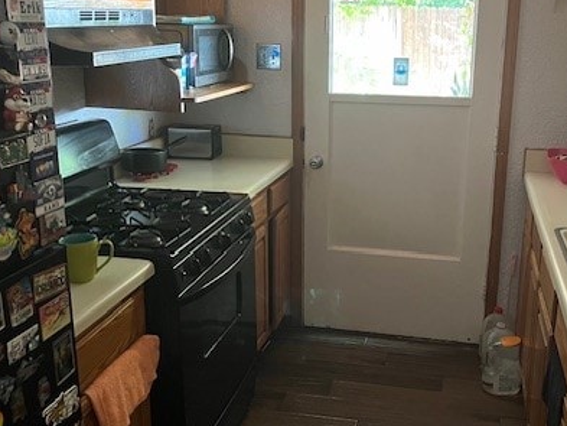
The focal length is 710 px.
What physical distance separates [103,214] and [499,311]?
1889mm

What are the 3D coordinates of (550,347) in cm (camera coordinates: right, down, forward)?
(81, 41, 211)

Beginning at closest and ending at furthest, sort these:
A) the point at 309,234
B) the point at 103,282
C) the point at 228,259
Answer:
the point at 103,282, the point at 228,259, the point at 309,234

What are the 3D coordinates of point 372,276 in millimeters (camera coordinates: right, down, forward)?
(460, 325, 3630)

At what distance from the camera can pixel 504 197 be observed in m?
3.35

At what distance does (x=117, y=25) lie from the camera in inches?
96.9

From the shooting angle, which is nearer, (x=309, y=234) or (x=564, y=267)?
(x=564, y=267)

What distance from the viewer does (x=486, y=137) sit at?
329 centimetres

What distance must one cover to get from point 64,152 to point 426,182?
5.54 ft

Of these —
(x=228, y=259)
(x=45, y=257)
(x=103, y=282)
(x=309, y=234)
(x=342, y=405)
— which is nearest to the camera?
(x=45, y=257)

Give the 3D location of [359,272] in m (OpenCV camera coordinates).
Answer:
(0.39, 0.30, 3.64)

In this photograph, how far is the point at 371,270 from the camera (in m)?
3.63

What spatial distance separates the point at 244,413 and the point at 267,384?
0.97ft

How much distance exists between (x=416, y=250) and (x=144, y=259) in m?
1.75

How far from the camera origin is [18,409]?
1469 millimetres

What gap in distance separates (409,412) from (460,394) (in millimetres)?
286

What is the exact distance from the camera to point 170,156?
356 cm

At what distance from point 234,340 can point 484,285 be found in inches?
55.7

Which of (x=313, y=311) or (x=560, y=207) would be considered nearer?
(x=560, y=207)

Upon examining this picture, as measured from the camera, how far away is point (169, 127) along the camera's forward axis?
358 cm

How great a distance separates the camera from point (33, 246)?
146 cm

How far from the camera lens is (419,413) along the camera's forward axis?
2.99 m
